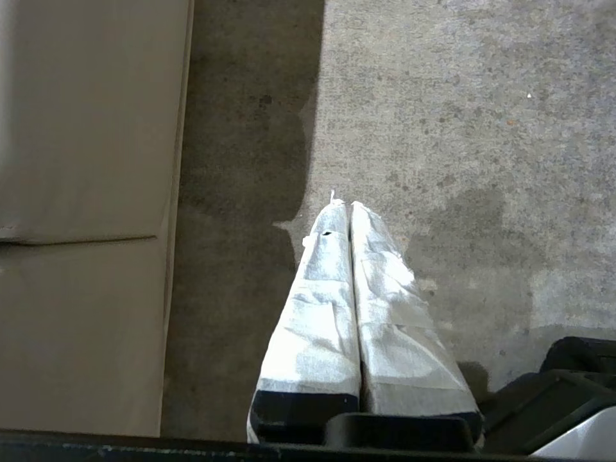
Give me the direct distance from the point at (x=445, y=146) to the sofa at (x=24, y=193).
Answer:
Approximately 497 millimeters.
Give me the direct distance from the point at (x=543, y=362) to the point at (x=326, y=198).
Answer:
Approximately 367 millimeters.
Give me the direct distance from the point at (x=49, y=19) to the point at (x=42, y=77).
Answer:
Approximately 27 millimeters.
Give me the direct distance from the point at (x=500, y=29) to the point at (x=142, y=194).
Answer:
Approximately 509 millimeters.
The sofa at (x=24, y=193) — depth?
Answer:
Approximately 189 millimeters.
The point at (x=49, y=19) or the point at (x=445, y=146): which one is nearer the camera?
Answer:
The point at (x=49, y=19).
